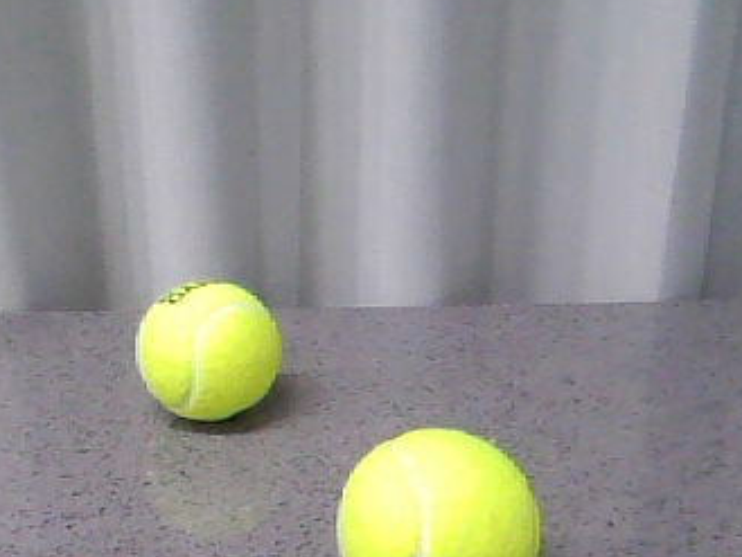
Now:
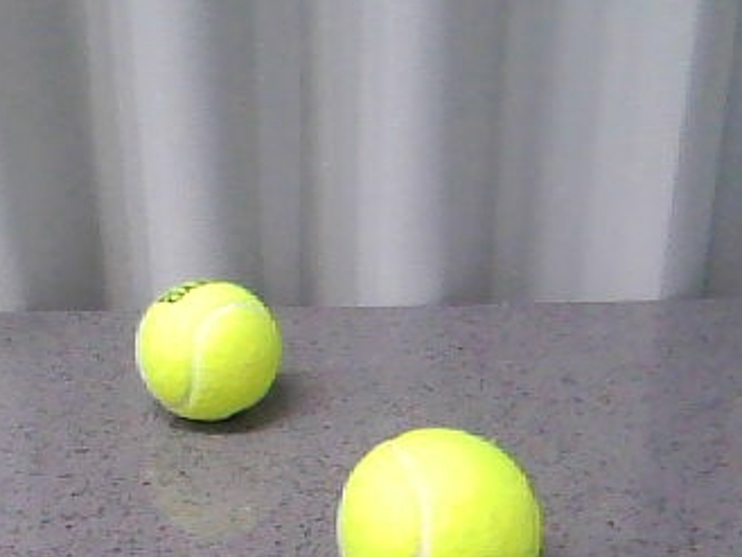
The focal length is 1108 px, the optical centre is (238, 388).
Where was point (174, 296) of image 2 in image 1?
[175, 297]
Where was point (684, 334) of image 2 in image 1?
[683, 335]
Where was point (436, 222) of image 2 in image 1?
[436, 223]
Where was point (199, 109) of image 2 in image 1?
[199, 110]
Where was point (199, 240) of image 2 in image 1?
[199, 241]
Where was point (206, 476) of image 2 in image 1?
[206, 477]
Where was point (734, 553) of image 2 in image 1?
[732, 554]
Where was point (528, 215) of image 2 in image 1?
[528, 216]
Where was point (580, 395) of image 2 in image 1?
[579, 396]
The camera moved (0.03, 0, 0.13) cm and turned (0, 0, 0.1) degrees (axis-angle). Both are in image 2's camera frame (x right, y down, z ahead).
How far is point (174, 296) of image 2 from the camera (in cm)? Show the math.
Match in image 1: (175, 297)
Lens distortion: small
With the camera's turn undone = (175, 297) rotated by (0, 0, -0.1) degrees = (175, 297)
Disparity in x = 175 - 174 = 1 px, too small to triangulate
Estimated depth ≈ 51.9 cm
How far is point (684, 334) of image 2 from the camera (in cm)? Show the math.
Match in image 1: (683, 335)
Lens distortion: small
With the camera's turn undone = (683, 335) rotated by (0, 0, -0.1) degrees = (683, 334)
Disparity in x = 683 - 684 = -1 px, too small to triangulate
Estimated depth ≈ 61.9 cm
